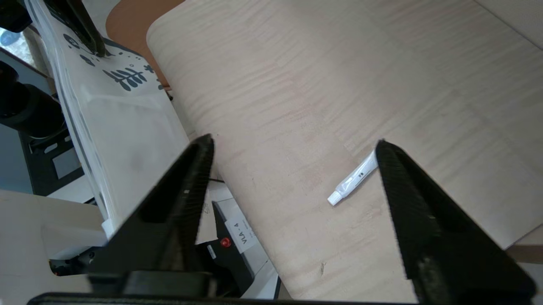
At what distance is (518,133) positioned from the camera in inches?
9.62

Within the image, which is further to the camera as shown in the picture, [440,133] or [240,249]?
[240,249]

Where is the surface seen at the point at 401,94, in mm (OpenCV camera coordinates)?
(133, -61, 282)

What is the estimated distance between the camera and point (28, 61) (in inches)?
55.58

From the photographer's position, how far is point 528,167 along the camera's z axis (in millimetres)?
234

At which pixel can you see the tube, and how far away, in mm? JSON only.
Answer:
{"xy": [354, 180], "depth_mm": 263}

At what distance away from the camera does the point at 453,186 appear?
242 mm

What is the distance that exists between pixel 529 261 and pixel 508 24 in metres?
0.232

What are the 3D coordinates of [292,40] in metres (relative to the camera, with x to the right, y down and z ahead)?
(0.024, -0.141, 0.338)

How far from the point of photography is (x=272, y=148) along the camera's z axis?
29.1 cm

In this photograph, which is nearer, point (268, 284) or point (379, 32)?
point (379, 32)

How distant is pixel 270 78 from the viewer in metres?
0.325

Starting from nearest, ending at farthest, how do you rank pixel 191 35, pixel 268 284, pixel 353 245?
pixel 353 245 < pixel 191 35 < pixel 268 284

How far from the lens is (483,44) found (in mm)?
283

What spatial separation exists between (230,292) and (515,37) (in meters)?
0.785

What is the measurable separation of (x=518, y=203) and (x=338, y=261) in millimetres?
159

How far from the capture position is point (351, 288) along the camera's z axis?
242 millimetres

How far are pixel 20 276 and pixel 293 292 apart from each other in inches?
9.95
